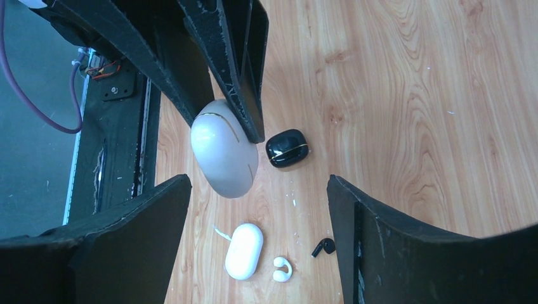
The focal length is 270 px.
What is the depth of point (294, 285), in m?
0.325
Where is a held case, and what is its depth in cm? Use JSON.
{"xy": [223, 149], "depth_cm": 13.4}
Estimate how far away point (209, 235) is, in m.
0.369
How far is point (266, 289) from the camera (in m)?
0.333
